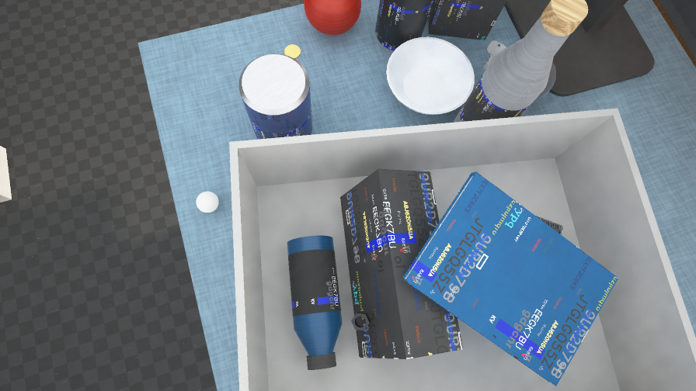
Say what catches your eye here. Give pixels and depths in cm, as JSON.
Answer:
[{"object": "book", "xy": [511, 278], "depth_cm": 39.3}, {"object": "key", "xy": [492, 50], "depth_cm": 59.2}, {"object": "bowl", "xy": [430, 75], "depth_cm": 57.5}, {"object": "bottle", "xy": [523, 65], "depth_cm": 39.0}]

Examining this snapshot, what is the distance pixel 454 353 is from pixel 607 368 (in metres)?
0.173

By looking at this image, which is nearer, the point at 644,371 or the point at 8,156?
the point at 644,371

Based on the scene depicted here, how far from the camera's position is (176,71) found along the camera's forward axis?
0.562 m

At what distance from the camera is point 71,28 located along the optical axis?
1373 millimetres

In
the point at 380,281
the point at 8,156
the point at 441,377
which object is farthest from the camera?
the point at 8,156

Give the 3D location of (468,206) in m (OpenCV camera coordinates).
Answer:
(0.112, 0.010, 0.390)

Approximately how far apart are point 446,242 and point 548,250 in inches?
4.01

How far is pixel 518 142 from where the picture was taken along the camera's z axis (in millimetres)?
479

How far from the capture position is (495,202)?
394mm

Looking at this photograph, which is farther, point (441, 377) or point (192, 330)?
point (192, 330)

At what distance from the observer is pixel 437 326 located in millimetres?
389

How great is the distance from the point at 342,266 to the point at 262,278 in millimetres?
94

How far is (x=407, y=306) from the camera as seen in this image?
0.381 m

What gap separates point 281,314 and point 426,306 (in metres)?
0.172

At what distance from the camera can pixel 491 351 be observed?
474mm

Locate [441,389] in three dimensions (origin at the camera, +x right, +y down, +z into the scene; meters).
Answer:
(0.102, 0.212, 0.460)

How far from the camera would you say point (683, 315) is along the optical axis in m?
0.379
